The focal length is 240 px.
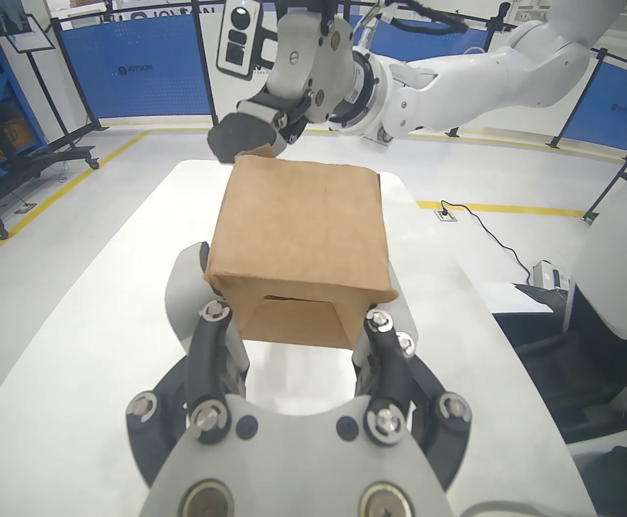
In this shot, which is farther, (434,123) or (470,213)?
(470,213)

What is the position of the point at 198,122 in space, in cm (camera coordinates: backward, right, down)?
(-281.8, -125.0, -173.9)

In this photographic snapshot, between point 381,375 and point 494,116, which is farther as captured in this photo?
point 494,116

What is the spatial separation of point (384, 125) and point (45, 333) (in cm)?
47.1

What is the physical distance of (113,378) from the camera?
0.772 ft

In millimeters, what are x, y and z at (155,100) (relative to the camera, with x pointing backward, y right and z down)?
(-2632, -1695, -1914)

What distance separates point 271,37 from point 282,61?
0.293 feet

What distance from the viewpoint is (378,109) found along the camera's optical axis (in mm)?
233

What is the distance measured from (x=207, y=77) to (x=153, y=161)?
121.7cm

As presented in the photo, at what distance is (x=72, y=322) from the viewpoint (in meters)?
0.276

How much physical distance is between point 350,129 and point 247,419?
10.76 inches

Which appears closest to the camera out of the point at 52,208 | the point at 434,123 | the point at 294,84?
the point at 294,84

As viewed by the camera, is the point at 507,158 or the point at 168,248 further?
the point at 507,158

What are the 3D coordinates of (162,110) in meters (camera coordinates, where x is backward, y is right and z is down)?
(-2.709, -1.650, -1.838)

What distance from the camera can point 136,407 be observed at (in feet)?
0.226

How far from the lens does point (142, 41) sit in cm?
221.3

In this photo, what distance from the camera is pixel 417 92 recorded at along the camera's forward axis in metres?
0.246

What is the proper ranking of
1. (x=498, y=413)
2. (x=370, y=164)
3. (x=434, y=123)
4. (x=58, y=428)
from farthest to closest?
1. (x=370, y=164)
2. (x=434, y=123)
3. (x=498, y=413)
4. (x=58, y=428)

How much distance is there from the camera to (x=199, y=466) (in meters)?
0.051

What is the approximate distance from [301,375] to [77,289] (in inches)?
12.98

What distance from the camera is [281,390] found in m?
0.238

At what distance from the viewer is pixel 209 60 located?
2.363 m

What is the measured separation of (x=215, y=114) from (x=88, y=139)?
1.497 m
